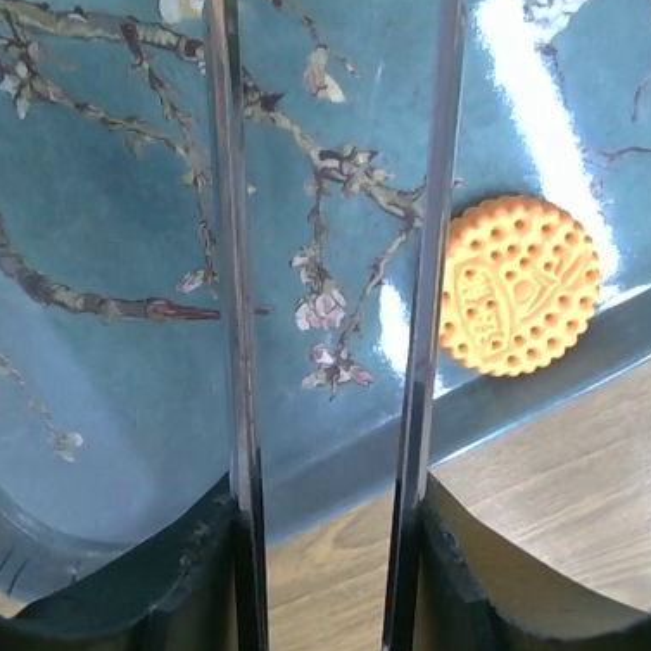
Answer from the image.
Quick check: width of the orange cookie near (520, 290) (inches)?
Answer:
1.7
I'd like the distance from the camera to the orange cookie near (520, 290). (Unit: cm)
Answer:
17.8
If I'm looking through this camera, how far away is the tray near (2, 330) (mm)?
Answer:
187
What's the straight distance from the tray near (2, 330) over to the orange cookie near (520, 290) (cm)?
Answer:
14.2
